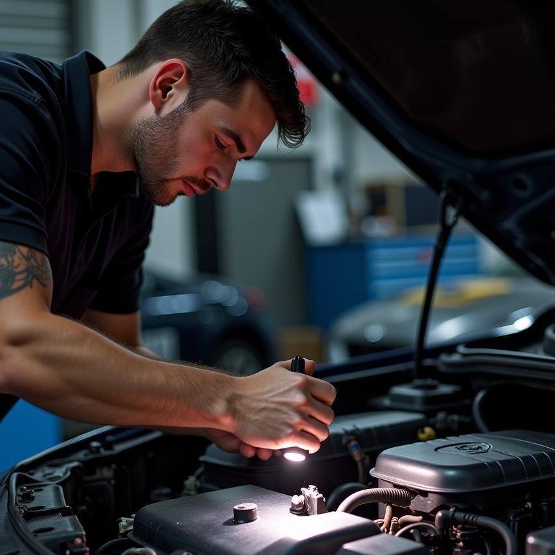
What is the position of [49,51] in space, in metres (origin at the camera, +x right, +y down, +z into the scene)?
(-2.02, -2.00, 7.37)

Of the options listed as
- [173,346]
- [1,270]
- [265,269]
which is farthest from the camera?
[265,269]

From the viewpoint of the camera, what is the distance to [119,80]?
1.68 metres

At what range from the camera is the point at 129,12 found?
7.63 meters

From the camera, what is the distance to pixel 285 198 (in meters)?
9.01

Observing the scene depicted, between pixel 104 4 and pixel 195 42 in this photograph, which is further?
pixel 104 4

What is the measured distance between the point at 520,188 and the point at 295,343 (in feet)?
16.4

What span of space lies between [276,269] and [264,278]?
0.17 meters

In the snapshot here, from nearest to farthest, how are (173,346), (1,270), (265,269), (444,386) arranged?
(1,270)
(444,386)
(173,346)
(265,269)

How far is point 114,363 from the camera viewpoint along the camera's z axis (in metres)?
1.27

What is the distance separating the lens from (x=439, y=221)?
7.04 ft

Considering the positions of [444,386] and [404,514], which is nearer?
[404,514]

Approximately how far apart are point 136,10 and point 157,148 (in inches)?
257

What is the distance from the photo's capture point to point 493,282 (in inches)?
209

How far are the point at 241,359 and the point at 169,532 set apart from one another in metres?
4.24

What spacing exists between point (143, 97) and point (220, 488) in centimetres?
79

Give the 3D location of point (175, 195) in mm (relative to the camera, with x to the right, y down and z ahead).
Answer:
(-208, -168, 1692)

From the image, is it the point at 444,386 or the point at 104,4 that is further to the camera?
the point at 104,4

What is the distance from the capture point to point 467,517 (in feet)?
4.29

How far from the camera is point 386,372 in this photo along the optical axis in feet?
7.04

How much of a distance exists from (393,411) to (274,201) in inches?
276

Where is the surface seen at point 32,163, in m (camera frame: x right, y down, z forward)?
(-0.41, -0.19, 1.38)

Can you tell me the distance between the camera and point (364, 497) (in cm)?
139
